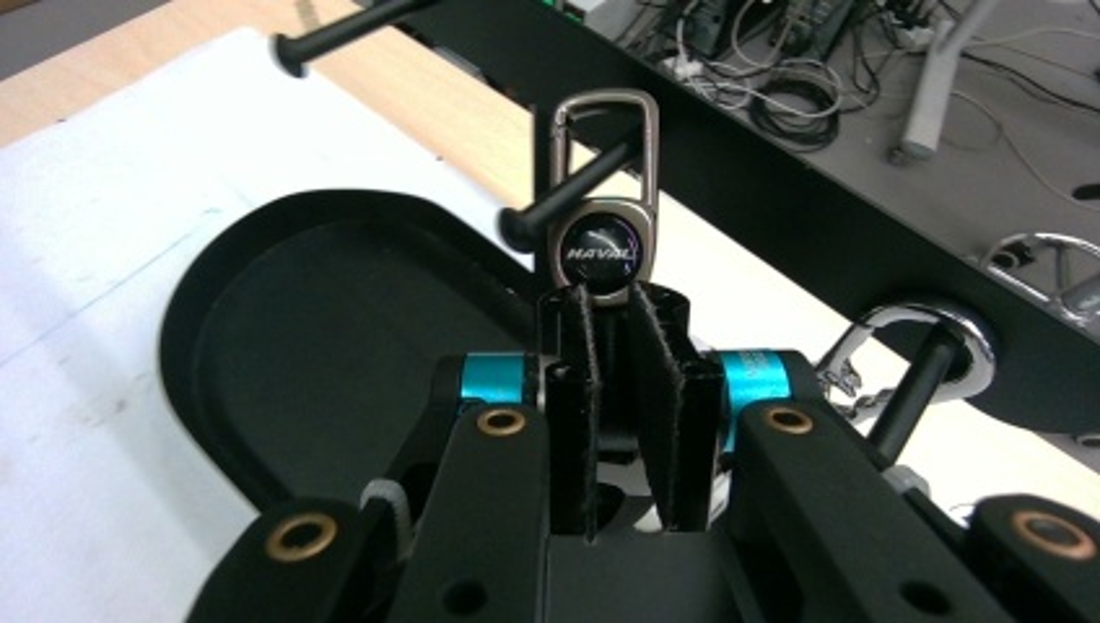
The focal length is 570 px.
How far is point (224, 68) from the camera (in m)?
0.373
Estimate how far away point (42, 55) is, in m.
1.216
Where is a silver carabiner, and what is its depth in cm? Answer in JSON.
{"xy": [922, 310], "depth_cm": 9.5}
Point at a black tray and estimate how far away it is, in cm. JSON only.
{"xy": [348, 286], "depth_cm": 29.5}
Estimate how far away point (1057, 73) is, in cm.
148.3
